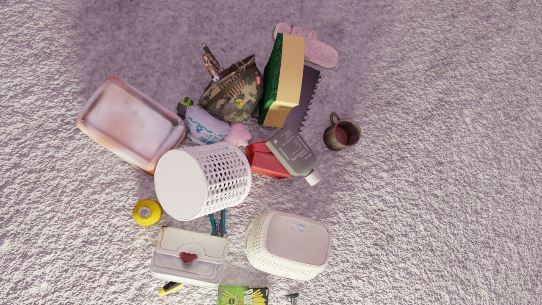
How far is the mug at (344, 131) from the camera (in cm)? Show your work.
Opposite edges: (348, 118), (336, 150)
Actual size ~ 11.0 cm
Size in pixels = sqrt((348 - 336)**2 + (150 - 118)**2) = 34 px
Focal length ~ 390 px
Distance from the camera = focal length * actual size / size in pixels = 390 * 11.0 / 34 = 126.2 cm
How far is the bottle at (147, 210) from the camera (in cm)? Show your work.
Opposite edges: (132, 212), (162, 212)
Actual size ~ 8.1 cm
Size in pixels = 162 - 132 = 30 px
Distance from the camera = focal length * actual size / size in pixels = 390 * 8.1 / 30 = 105.3 cm
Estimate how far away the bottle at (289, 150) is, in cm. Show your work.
Opposite edges: (277, 132), (318, 182)
Actual size ~ 17.7 cm
Size in pixels = sqrt((318 - 277)**2 + (182 - 132)**2) = 65 px
Distance from the camera = focal length * actual size / size in pixels = 390 * 17.7 / 65 = 106.2 cm
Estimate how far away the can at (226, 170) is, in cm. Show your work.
Opposite edges: (229, 144), (229, 194)
Actual size ~ 15.2 cm
Size in pixels = 194 - 144 = 50 px
Distance from the camera = focal length * actual size / size in pixels = 390 * 15.2 / 50 = 118.6 cm
